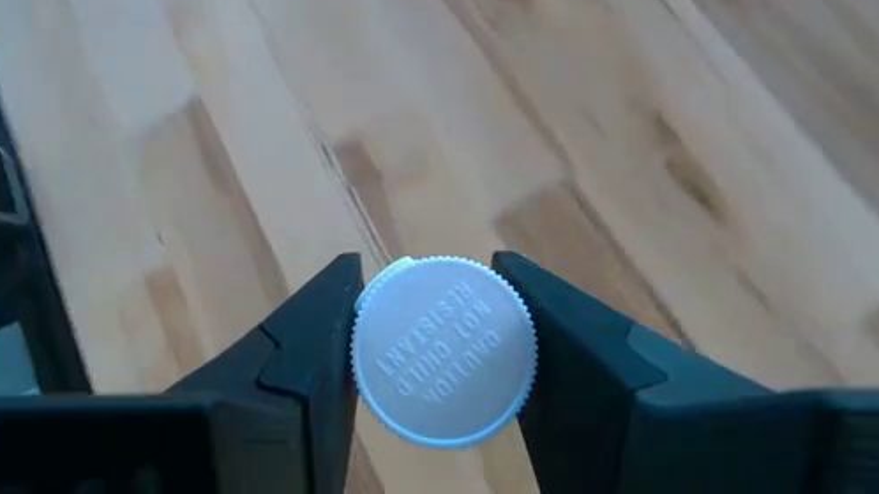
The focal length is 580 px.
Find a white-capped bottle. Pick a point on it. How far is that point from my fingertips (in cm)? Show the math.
Where the fingertips would meet: at (438, 275), depth ≈ 10.9 cm
White-capped bottle: at (443, 350), depth ≈ 8.3 cm
Forward = object depth − fingertip depth = 8.3 − 10.9 = -2.6 cm
Right of the fingertips ≈ -0.2 cm
Down from the fingertips ≈ 0.6 cm
Straight-line distance = √(forward² + right² + down²) = √((-2.6)² + (-0.2)² + 0.6²) = 2.7 cm
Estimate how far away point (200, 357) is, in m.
0.243
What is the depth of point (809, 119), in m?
0.240
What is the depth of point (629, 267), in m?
0.232
